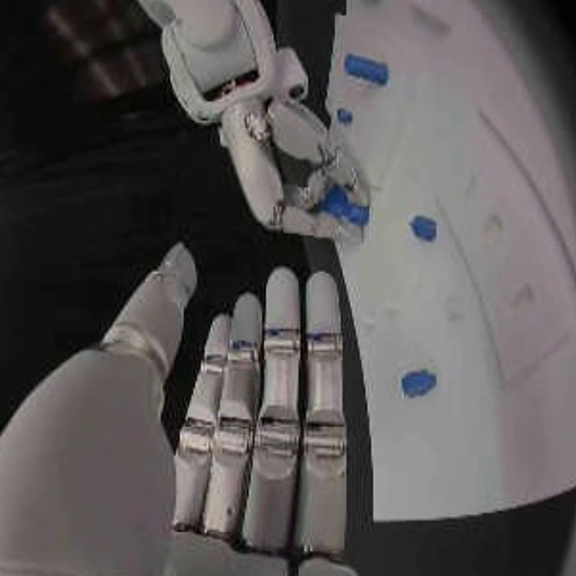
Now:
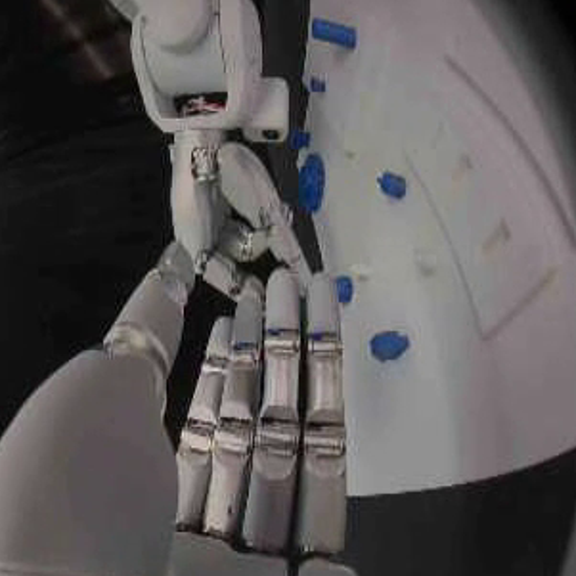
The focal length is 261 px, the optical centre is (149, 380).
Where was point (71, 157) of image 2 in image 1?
[81, 175]
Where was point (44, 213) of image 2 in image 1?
[56, 231]
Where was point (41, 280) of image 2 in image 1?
[53, 299]
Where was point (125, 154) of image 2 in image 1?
[135, 172]
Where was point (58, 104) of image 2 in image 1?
[67, 122]
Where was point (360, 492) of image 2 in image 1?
[387, 519]
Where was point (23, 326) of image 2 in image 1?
[36, 346]
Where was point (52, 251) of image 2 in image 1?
[64, 270]
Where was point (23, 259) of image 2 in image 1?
[35, 278]
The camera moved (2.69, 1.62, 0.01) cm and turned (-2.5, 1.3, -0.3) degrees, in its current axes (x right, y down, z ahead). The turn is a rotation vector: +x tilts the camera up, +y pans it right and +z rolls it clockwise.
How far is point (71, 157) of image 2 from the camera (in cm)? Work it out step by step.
In image 1: (81, 175)
Lens distortion: too large to triangulate
Depth by eye ≈ 110.2 cm
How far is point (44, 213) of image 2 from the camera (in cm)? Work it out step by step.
In image 1: (56, 231)
Lens distortion: too large to triangulate
Depth by eye ≈ 98.8 cm
